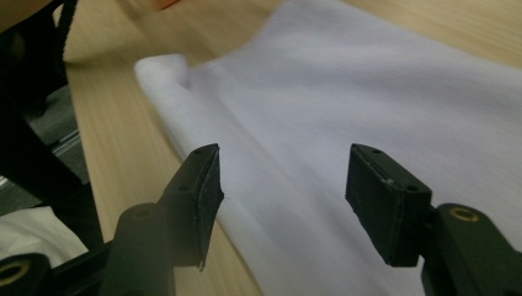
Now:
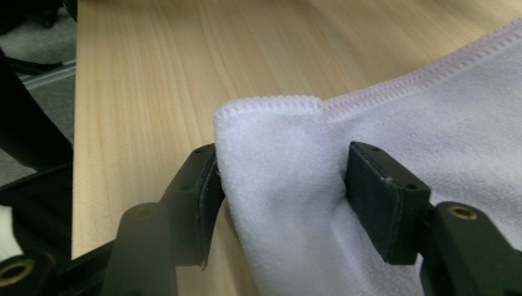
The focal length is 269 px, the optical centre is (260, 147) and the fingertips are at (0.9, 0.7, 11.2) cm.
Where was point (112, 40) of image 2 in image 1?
[95, 92]
